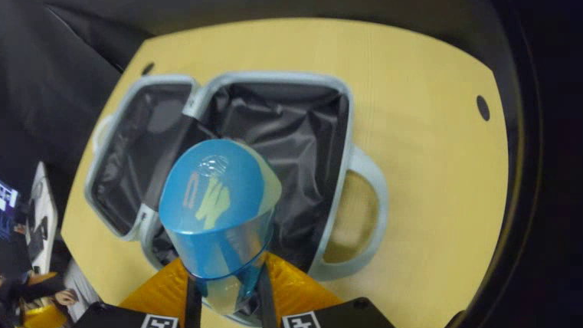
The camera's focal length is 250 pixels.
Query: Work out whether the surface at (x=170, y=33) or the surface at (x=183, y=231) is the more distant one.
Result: The surface at (x=170, y=33).
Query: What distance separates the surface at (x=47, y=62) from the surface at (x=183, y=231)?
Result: 71 cm.
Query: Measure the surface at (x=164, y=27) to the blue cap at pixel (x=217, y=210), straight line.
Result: 59 cm.
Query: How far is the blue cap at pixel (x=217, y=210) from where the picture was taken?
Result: 7 cm.
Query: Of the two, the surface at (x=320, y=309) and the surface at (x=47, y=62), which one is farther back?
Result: The surface at (x=47, y=62).
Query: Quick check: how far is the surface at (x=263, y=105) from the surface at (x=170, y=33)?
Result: 37 cm.
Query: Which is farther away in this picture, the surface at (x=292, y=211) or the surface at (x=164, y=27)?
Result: The surface at (x=164, y=27).
